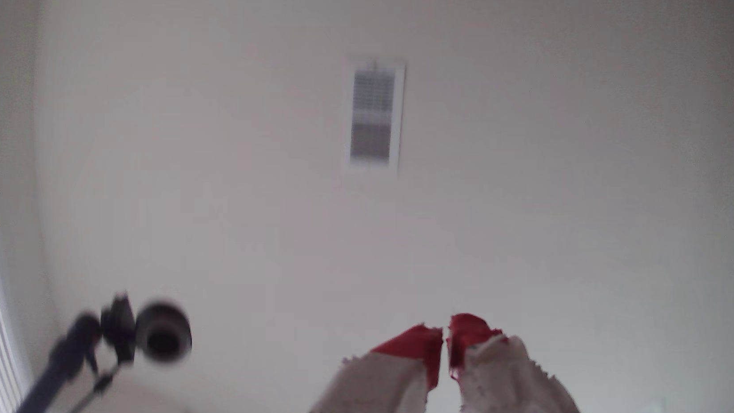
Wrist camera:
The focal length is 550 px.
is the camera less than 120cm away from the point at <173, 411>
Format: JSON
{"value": false}
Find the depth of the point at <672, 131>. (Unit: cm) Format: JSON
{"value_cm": 140.5}
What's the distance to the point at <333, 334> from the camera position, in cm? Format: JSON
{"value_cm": 168.4}
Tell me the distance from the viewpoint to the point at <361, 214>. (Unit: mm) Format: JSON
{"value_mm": 1576}
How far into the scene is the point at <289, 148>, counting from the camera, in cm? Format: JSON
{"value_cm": 154.4}
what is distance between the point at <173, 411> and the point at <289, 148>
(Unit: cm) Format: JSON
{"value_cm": 114.9}
